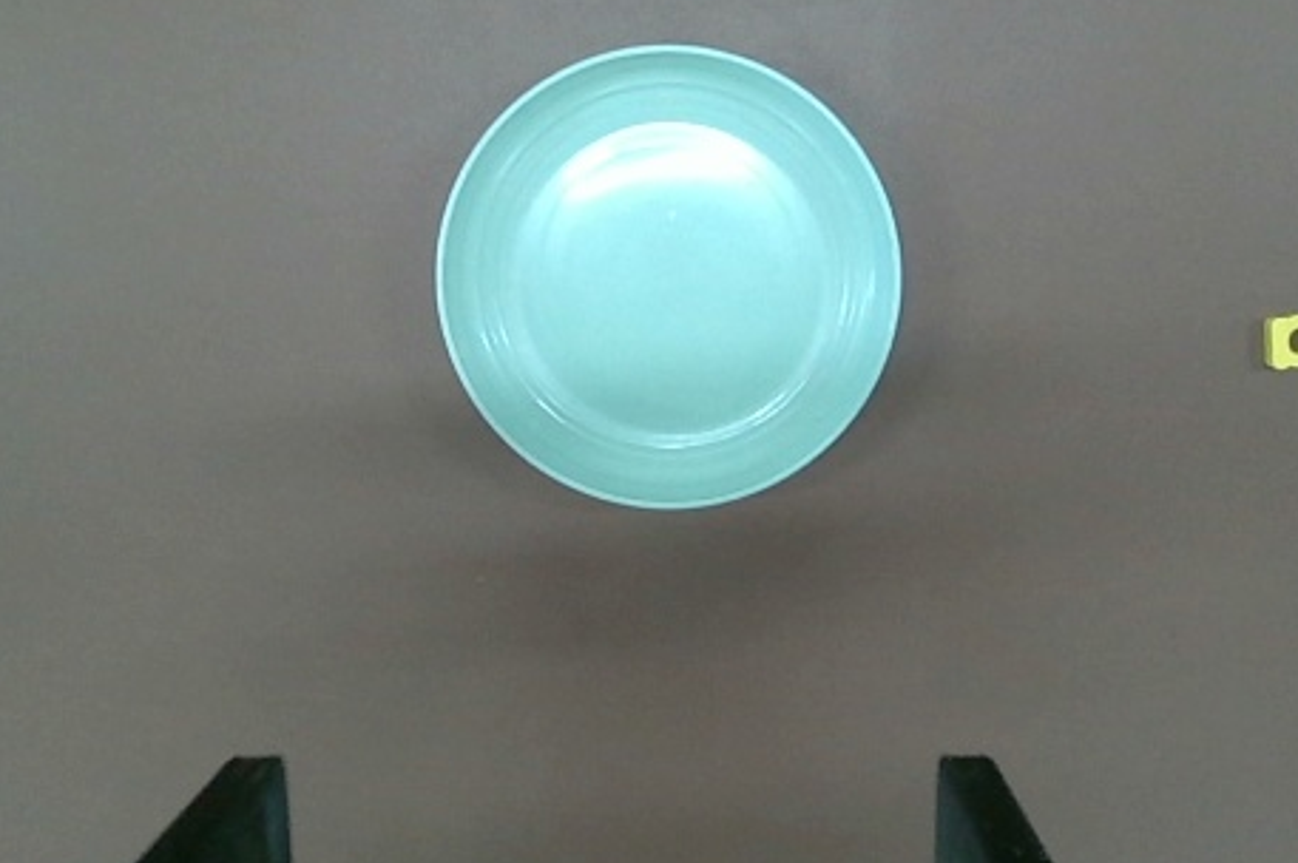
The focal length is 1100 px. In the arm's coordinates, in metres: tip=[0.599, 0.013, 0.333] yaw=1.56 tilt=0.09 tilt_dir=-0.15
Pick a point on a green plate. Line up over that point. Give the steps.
Green plate: at (671, 273)
Going straight down, the gripper lands at: (671, 372)
Gap right in the picture ≈ 0.001 m
Gap up in the picture ≈ 0.044 m
Picture right, in the arm's axes = (cos(yaw), sin(yaw)) = (cos(1.56), sin(1.56)) = (0.011, 1.000)
Picture up, in the arm's axes = (-sin(yaw), cos(yaw)) = (-1.000, 0.011)
Move = gap right × picture right + gap up × picture up = 0.001 × (0.011, 1.000) + 0.044 × (-1.000, 0.011) = (-0.044, 0.001) m
New position = tip + move = (0.599, 0.013) + (-0.044, 0.001) = (0.555, 0.014) m
Distance to move = √((-0.044)² + 0.001²) = 0.044 m
Already lined up (within 0.02 m)? 0.044 ≥ 0.02, so no
